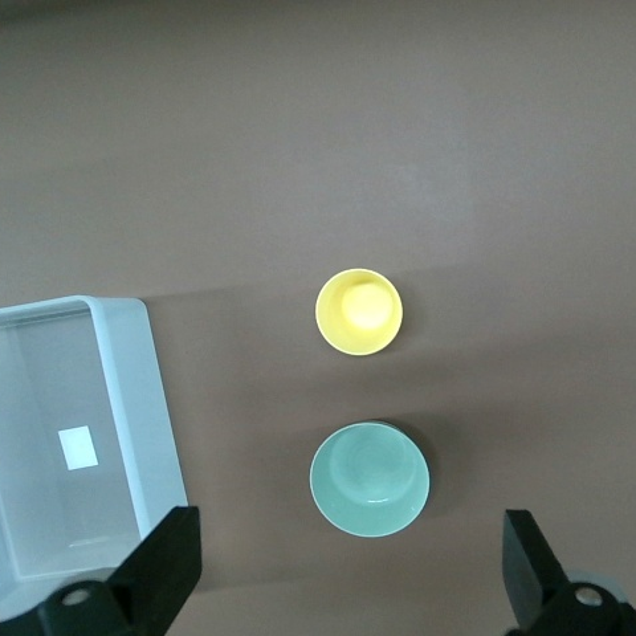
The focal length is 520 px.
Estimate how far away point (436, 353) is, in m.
0.54
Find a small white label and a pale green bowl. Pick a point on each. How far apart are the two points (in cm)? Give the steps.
Small white label: at (74, 440), depth ≈ 56.6 cm
Pale green bowl: at (370, 476), depth ≈ 55.6 cm
Offset across the image ≈ 33.1 cm
Depth offset = 56.6 - 55.6 = 1.0 cm
Total distance = √(offset across the image² + depth offset²) = √(33.1² + 1.0²) = 33.1 cm
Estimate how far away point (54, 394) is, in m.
0.56
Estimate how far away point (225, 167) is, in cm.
52.6
